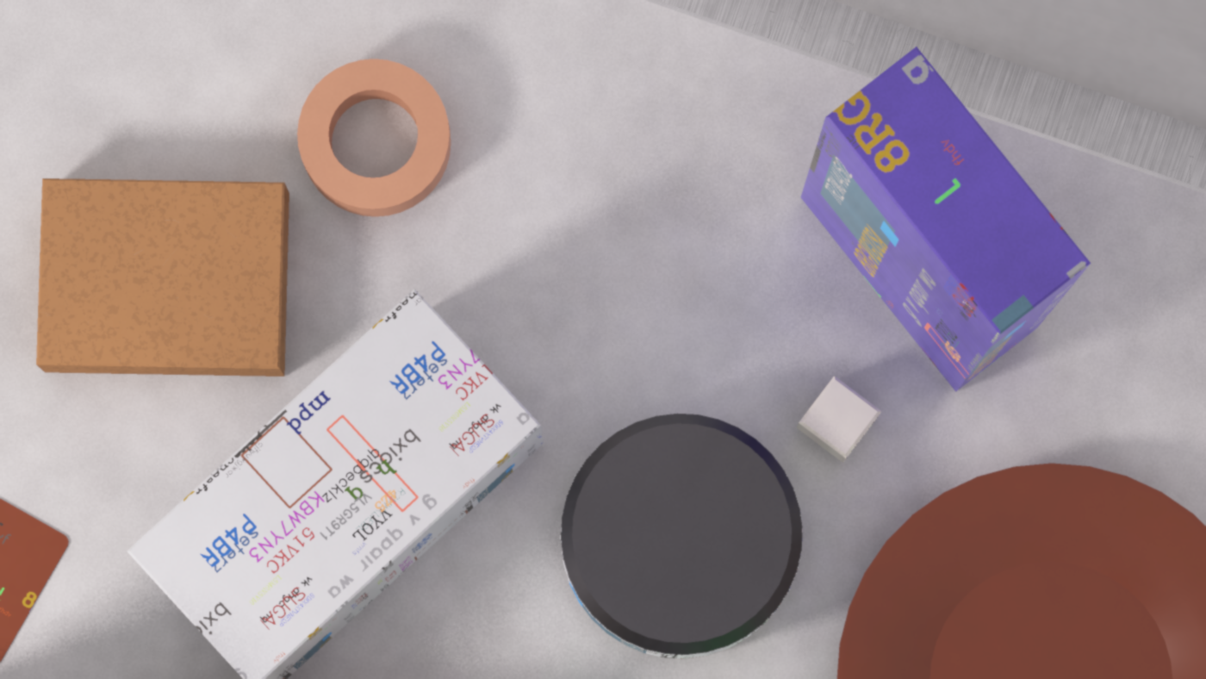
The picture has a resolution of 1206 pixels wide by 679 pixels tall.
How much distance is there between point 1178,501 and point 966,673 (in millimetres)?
99

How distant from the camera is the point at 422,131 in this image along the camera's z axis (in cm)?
154.6

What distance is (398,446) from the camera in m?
1.483

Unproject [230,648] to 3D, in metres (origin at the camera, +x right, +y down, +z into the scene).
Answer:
(-0.127, 0.105, 1.475)

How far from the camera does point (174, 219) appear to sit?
1.535m

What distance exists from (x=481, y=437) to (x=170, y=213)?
0.479 ft

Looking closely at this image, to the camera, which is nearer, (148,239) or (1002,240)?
(1002,240)

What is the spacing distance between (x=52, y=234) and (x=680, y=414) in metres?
0.232

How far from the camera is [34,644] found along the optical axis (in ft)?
5.060

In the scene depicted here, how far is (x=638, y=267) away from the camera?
1559 millimetres

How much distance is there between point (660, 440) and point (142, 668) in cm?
20.3

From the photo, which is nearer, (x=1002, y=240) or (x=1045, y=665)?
(x=1002, y=240)

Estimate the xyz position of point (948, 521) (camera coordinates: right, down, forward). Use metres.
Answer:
(0.122, 0.065, 1.533)

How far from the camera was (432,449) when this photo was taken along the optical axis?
1483mm

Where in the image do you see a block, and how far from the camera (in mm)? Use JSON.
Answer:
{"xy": [838, 419], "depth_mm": 1533}

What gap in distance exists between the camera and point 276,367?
152.9cm

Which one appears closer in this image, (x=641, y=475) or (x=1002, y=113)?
(x=641, y=475)

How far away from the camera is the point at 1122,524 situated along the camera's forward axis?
1.535 metres
